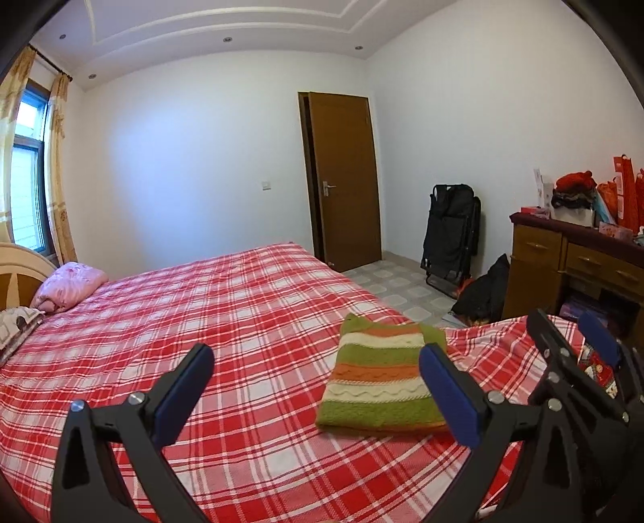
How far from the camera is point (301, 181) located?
8.214 ft

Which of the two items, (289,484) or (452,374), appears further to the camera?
(289,484)

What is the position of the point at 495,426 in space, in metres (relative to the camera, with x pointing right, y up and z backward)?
(0.057, -0.048, -0.050)

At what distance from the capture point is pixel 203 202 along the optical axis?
2142 mm

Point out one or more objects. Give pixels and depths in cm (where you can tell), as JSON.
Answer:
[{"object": "folded striped sweater", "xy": [382, 382], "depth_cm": 35.7}, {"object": "red plaid bedspread", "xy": [226, 322], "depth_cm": 67.8}, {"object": "pink pillow", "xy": [69, 286]}]

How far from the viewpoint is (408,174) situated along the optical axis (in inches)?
92.22

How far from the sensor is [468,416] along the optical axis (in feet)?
0.206

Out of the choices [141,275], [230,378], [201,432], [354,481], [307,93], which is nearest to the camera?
[354,481]

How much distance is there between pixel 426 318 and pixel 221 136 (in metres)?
2.441

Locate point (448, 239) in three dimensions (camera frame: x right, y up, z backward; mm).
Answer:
(1107, 289, -1805)

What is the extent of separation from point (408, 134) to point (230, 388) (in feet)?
8.705

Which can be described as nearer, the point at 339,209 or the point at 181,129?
the point at 181,129

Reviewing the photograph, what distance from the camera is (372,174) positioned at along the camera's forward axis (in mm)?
2734

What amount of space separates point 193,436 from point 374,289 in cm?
211.0

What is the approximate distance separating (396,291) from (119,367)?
2.106 m

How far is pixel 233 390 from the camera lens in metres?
0.419

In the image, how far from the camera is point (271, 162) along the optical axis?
2.322 m

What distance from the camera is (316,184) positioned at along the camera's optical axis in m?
2.481
